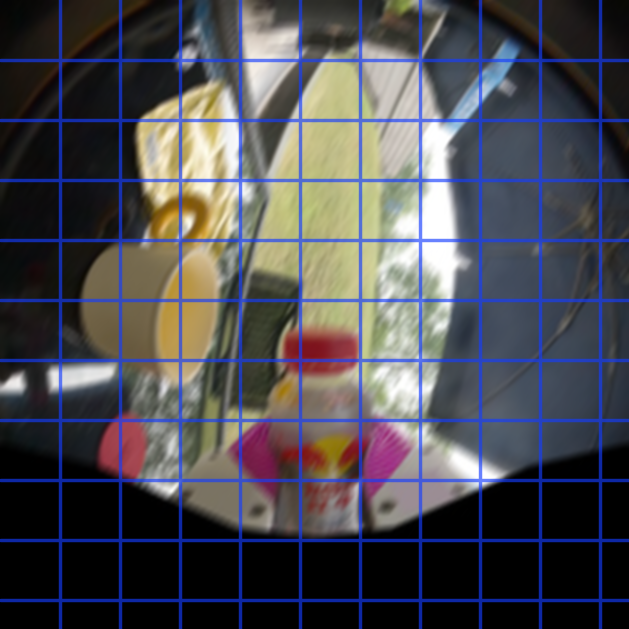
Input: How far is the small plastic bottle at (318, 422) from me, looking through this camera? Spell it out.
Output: Four inches
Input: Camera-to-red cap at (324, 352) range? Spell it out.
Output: Four inches
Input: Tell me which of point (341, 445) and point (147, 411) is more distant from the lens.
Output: Point (147, 411)
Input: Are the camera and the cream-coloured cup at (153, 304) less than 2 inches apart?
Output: No
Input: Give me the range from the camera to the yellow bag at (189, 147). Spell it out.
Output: Seven inches
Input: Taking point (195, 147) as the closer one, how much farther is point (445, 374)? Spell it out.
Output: Fifty-four inches
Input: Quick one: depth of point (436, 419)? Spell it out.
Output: Sixty inches
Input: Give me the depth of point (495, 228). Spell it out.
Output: Fifty-five inches
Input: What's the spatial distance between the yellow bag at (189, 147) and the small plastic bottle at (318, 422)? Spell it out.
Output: Ten inches
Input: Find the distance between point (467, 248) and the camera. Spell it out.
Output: Sixty-four inches
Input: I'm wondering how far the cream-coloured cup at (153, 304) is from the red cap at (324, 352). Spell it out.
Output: Three inches
